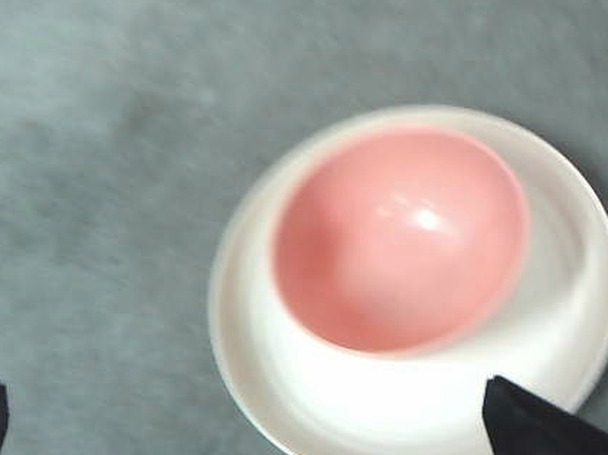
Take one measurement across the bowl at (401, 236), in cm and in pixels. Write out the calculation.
True span: about 12.2 cm
Edge pixels: (273, 240), (528, 240)
Span in the image = 528 - 273 = 255 px
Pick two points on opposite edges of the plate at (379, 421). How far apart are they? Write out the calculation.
True span: about 20.3 cm
Edge pixels: (246, 416), (580, 173)
Span in the image = sqrt((580 - 246)^2 + (416 - 173)^2) = 413 px
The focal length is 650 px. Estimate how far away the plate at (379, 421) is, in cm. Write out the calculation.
Distance from the camera = focal length * true span / span in the image = 650 * 20.3 / 413 = 31.9 cm
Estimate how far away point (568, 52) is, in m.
0.36
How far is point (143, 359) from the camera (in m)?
0.41
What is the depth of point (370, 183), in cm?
35.6
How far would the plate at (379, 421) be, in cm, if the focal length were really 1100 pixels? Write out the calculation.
Distance from the camera = focal length * true span / span in the image = 1100 * 20.3 / 413 = 54.1 cm
